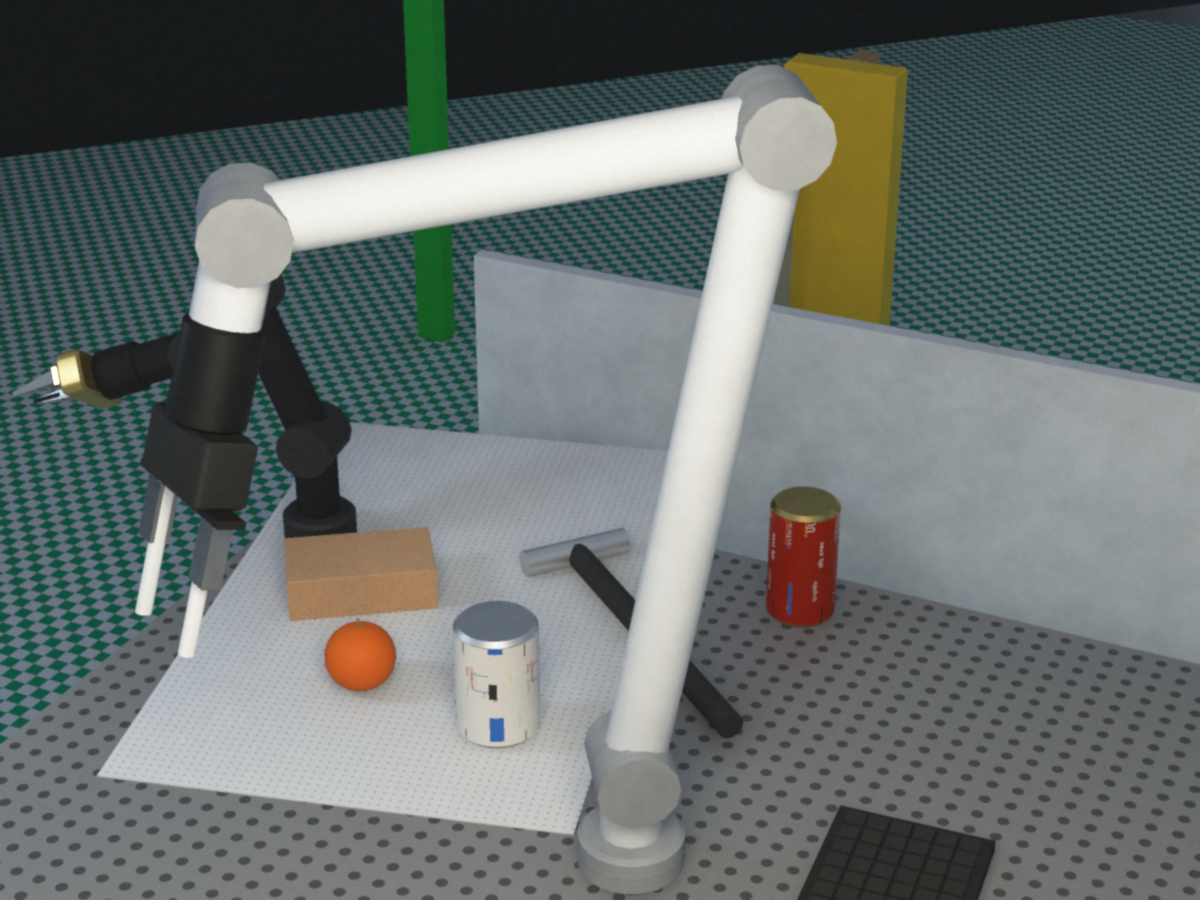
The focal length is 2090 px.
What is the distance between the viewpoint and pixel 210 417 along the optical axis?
1.45 meters

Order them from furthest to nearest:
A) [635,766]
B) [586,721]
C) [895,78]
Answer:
[895,78] → [586,721] → [635,766]

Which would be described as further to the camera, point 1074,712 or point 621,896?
point 1074,712

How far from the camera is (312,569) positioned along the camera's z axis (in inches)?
78.87

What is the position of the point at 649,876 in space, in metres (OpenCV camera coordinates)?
(0.039, 0.335, 1.642)

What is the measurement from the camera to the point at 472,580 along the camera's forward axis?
207.0 cm

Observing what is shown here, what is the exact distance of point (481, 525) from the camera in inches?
85.27

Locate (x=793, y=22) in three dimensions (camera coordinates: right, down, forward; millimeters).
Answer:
(525, -1160, 5679)

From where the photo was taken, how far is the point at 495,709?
70.79 inches

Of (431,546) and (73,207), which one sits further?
(73,207)

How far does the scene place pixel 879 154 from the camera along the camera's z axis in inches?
124.66

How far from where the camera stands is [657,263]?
14.542 feet

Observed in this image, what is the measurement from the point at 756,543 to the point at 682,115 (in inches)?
45.18

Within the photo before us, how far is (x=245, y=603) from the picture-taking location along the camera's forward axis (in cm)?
203.1

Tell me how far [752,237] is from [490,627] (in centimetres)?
51.4

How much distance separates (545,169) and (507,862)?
0.60 meters

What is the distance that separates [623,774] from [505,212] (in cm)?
45.4

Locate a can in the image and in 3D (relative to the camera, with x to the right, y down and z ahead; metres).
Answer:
(497,674), at (-0.087, 0.191, 1.781)
